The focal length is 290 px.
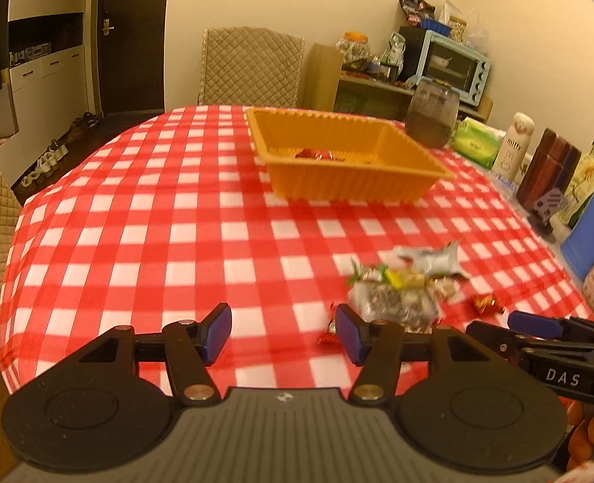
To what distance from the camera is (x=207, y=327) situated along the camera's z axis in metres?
0.098

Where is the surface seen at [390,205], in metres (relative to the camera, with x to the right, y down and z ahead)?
(0.134, -0.051, 0.397)

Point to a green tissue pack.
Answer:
(477, 142)

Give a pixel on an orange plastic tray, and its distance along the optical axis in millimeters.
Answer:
(354, 187), 360 millimeters

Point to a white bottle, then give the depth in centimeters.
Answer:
(514, 142), 52.2 centimeters

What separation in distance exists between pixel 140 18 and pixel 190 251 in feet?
10.205

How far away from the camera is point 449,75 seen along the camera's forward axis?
1.153 m

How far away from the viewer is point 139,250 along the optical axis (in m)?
0.263

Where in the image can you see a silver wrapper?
[432,257]

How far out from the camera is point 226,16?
104.4cm

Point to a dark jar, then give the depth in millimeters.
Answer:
(432, 117), 601 millimeters

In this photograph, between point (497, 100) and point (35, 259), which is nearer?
point (35, 259)

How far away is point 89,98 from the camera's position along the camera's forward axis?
2.196 meters

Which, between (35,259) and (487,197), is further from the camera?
(487,197)

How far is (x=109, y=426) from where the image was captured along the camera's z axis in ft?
0.133

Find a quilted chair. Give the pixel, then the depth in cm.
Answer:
(249,66), 105.9 cm

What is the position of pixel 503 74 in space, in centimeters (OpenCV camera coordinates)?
(108.8, -85.6, 102.6)

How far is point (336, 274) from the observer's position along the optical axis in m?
0.284

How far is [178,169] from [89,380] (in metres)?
0.380

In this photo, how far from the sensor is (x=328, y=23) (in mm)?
1153

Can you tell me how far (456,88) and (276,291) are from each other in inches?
60.08

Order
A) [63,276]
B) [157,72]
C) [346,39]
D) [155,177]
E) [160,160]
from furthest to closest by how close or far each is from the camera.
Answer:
1. [157,72]
2. [346,39]
3. [160,160]
4. [155,177]
5. [63,276]

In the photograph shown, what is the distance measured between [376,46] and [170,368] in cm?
167.6
